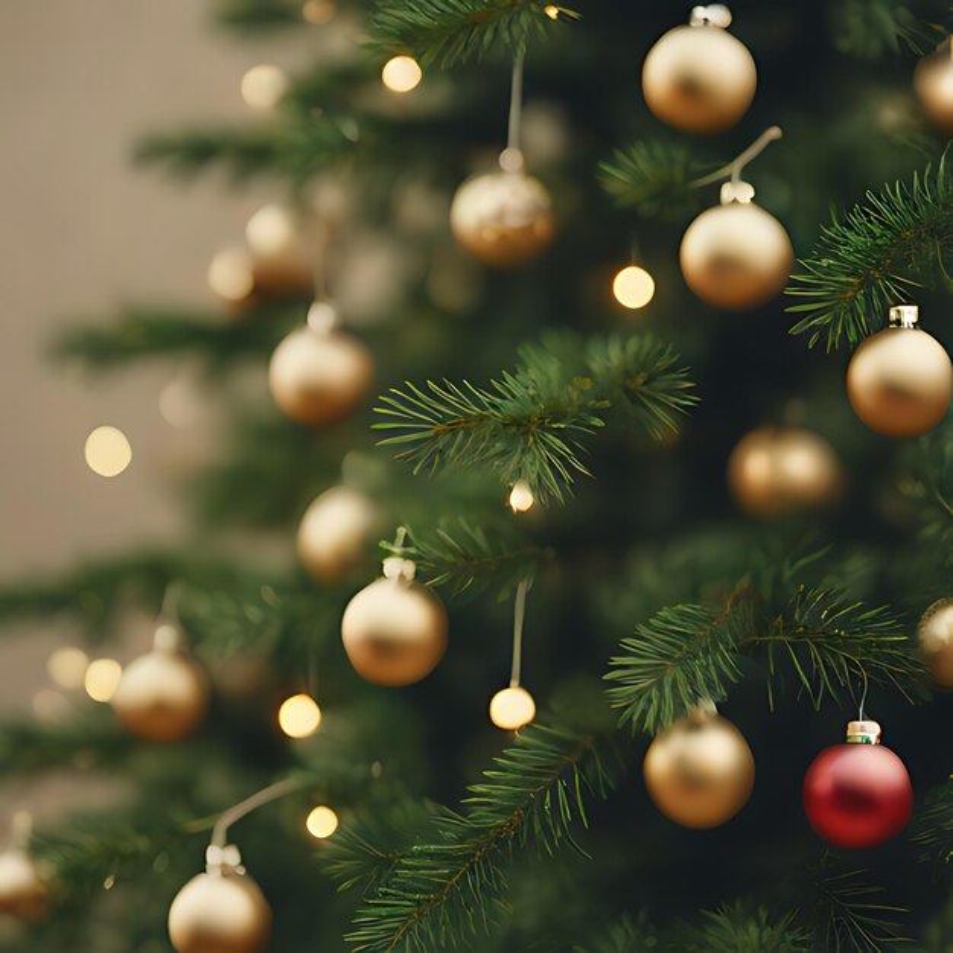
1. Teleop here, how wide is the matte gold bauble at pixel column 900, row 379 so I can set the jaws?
5.6 cm
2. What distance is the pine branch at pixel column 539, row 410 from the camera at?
95.6 cm
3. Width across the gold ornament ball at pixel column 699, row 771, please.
6.0 cm
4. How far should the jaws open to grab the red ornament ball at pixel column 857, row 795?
5.8 cm
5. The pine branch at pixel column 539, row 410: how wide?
8.2 cm
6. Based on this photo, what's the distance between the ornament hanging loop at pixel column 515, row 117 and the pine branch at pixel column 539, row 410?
26.8 cm
